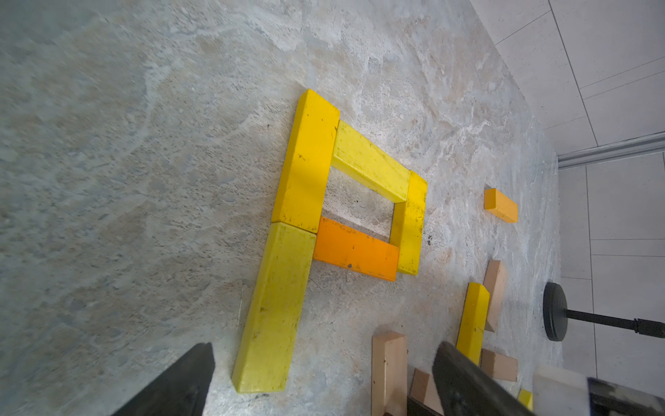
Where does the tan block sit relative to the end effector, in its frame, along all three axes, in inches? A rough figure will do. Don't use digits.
Two inches right, four inches down, two inches forward
